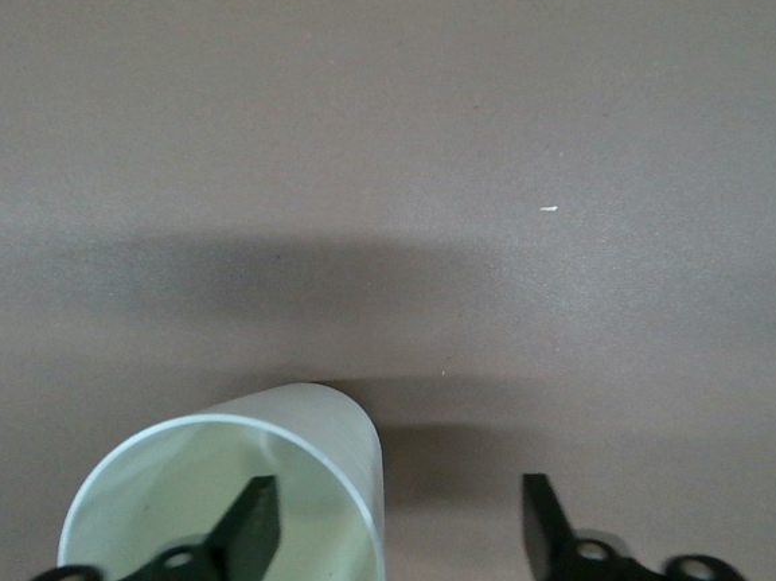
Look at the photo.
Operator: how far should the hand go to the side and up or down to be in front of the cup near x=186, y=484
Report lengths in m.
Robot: Left by 0.069 meters, then up by 0.000 meters
